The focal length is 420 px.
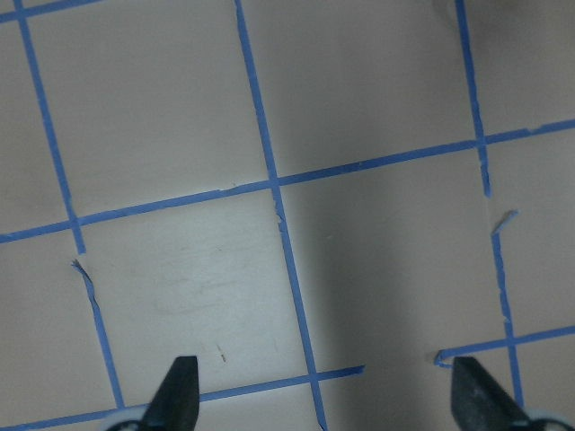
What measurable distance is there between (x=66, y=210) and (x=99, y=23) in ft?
0.709

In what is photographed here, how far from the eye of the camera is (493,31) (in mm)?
463

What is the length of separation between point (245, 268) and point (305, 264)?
70 mm

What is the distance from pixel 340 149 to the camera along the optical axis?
478 mm

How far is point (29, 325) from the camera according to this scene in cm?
50.4

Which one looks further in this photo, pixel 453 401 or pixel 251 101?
pixel 251 101

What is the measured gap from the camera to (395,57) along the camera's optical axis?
46.7cm

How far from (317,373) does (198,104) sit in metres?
0.349

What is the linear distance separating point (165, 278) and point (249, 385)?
16.5 centimetres

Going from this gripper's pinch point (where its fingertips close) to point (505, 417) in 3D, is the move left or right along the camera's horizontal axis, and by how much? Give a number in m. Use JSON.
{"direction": "right", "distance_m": 0.045}

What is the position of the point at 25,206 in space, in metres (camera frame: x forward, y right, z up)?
(0.488, -0.310, 0.013)

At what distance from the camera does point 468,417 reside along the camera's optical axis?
0.432 ft

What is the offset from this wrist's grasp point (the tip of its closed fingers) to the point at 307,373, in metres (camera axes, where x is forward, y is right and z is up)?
(0.346, 0.009, -0.132)

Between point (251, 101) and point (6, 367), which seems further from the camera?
point (6, 367)

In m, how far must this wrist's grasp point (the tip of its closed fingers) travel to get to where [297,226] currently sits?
0.331

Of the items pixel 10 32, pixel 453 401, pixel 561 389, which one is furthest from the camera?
pixel 561 389

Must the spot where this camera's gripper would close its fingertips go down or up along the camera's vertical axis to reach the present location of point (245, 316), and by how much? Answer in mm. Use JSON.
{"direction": "down", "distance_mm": 62}

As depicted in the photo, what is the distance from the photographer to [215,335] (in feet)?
1.650

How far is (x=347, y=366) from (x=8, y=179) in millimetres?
458

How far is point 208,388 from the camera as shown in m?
0.510

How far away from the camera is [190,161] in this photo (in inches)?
18.95

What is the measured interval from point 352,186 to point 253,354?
234mm

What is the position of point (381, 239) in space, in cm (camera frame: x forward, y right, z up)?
(48.9, 10.7, -2.6)

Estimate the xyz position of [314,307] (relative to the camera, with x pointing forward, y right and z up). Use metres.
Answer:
(0.498, 0.030, -0.108)

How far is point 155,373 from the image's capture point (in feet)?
1.669

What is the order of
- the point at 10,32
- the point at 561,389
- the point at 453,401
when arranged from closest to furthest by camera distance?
the point at 453,401 < the point at 10,32 < the point at 561,389

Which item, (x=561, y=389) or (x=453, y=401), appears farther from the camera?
(x=561, y=389)
